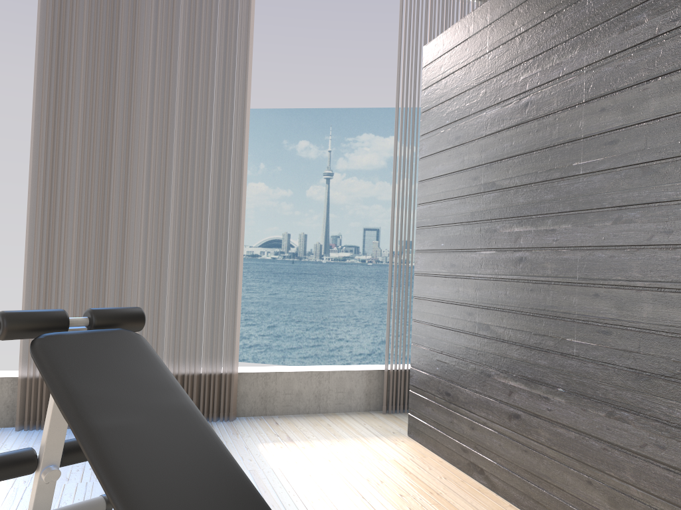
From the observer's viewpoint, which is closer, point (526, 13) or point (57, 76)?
point (526, 13)

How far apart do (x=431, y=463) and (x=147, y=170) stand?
212 centimetres

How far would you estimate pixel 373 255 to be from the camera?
32699 millimetres

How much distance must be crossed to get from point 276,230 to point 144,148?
30.7m

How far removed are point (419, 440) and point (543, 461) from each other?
1.00 m

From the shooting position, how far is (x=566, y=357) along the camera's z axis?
208 centimetres

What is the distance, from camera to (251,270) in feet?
111

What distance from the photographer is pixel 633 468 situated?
1.78 m

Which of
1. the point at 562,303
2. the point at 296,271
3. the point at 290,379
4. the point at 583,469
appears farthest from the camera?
the point at 296,271

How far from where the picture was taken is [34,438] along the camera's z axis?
2895 mm

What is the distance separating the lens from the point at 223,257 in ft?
11.0

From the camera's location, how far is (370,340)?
32612 millimetres

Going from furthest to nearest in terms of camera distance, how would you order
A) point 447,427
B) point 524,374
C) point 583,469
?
1. point 447,427
2. point 524,374
3. point 583,469

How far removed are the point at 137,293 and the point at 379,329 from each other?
1173 inches

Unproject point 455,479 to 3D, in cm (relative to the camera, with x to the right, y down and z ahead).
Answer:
(51, 98, 258)

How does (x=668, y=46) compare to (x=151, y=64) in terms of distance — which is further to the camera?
(x=151, y=64)

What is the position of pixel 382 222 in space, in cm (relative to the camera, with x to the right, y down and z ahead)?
(230, -182, 3265)

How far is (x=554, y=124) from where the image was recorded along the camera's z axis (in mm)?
2193

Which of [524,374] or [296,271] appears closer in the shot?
[524,374]

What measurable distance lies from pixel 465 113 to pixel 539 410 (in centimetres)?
140

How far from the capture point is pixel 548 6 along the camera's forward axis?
225 centimetres

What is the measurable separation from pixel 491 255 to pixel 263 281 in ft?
104

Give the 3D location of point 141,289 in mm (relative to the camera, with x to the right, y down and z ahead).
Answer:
(-1082, 187, 3214)
